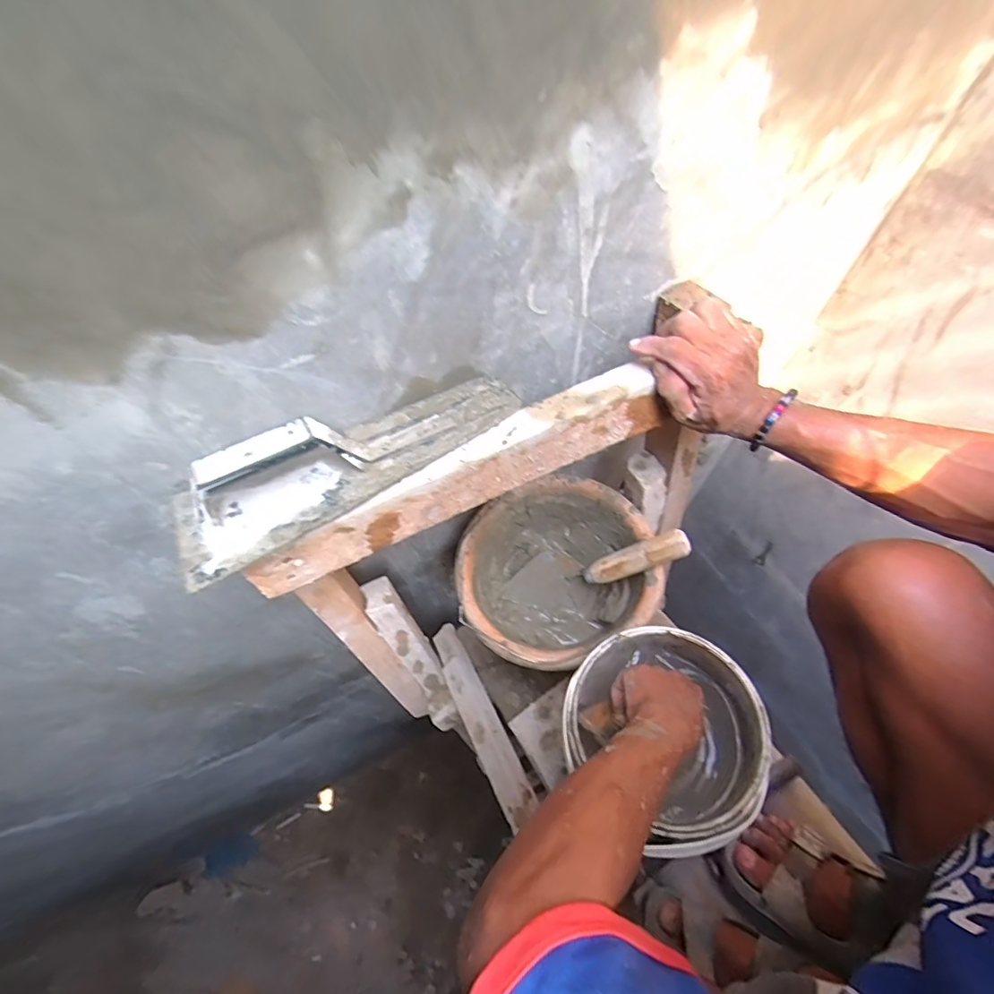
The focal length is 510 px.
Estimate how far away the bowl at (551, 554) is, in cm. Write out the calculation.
Edge pixels: (454, 573), (668, 573)
Actual size ~ 29.0 cm
Size in pixels = 668 - 454 = 214 px
Depth = focal length * actual size / size in pixels = 510 * 29.0 / 214 = 69.1 cm
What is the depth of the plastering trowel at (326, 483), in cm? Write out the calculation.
Edge pixels: (179, 558), (505, 385)
Actual size ~ 29.8 cm
Size in pixels = sqrt((505 - 179)**2 + (558 - 385)**2) = 369 px
Depth = focal length * actual size / size in pixels = 510 * 29.8 / 369 = 41.2 cm
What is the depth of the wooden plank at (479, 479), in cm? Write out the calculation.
Edge pixels: (246, 573), (653, 388)
Actual size ~ 38.7 cm
Size in pixels = sqrt((653 - 246)**2 + (573 - 388)**2) = 447 px
Depth = focal length * actual size / size in pixels = 510 * 38.7 / 447 = 44.2 cm
